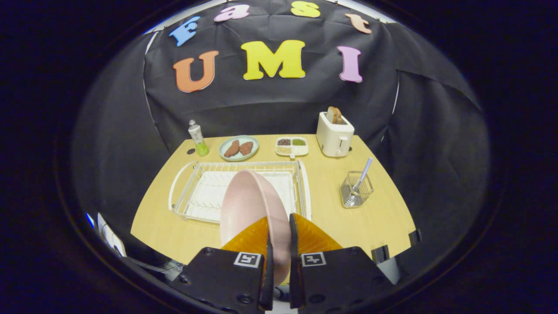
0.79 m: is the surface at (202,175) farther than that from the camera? nope
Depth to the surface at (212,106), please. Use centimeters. 74.6
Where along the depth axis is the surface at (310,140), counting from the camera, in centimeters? 79.6
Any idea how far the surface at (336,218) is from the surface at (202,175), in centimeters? 55.0
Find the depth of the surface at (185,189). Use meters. 0.406
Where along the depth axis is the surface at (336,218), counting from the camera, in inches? 15.6
